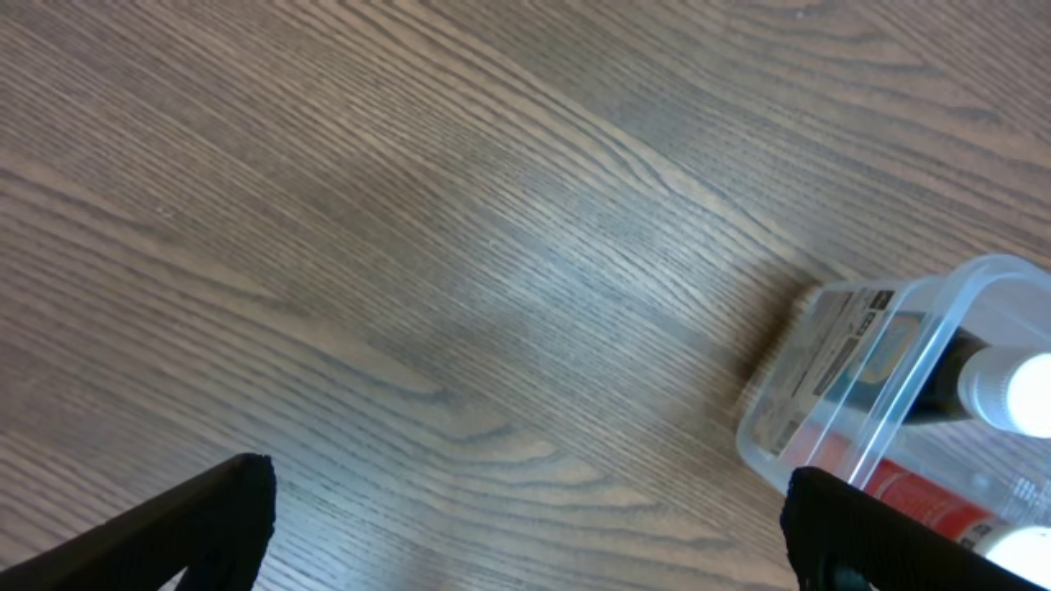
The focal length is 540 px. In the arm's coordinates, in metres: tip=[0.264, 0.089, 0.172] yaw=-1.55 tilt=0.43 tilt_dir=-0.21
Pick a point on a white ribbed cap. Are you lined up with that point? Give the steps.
White ribbed cap: at (1005, 376)
Spot straight below the gripper: (487, 348)
Gap right in the picture ≈ 0.173 m
Gap up in the picture ≈ 0.005 m (measured parallel to the ground, though from here the point appears below the landing spot)
Picture right, in the arm's axes = (cos(yaw), sin(yaw)) = (cos(-1.55), sin(-1.55)) = (0.021, -1.000)
Picture up, in the arm's axes = (-sin(yaw), cos(yaw)) = (1.000, 0.021)
Move = gap right * picture right + gap up * picture up = 0.173 * (0.021, -1.000) + 0.005 * (1.000, 0.021) = (0.009, -0.173) m
Goal = tip + move = (0.264, 0.089) + (0.009, -0.173) = (0.273, -0.084) m
Length of the move = sqrt(0.009^2 + (-0.173)^2) = 0.173 m
Lined up (within 0.02 m)? 0.173 >= 0.02, so no
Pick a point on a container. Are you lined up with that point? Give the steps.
Container: at (838, 388)
Spot straight below the gripper: (487, 348)
Gap right in the picture ≈ 0.145 m
Gap up in the picture ≈ -0.008 m
Picture right, in the arm's axes = (cos(yaw), sin(yaw)) = (cos(-1.55), sin(-1.55)) = (0.021, -1.000)
Picture up, in the arm's axes = (-sin(yaw), cos(yaw)) = (1.000, 0.021)
Move = gap right * picture right + gap up * picture up = 0.145 * (0.021, -1.000) + (-0.008) * (1.000, 0.021) = (-0.005, -0.145) m
Goal = tip + move = (0.264, 0.089) + (-0.005, -0.145) = (0.259, -0.056) m
Length of the move = sqrt((-0.005)^2 + (-0.145)^2) = 0.145 m
Lined up (within 0.02 m)? 0.145 >= 0.02, so no
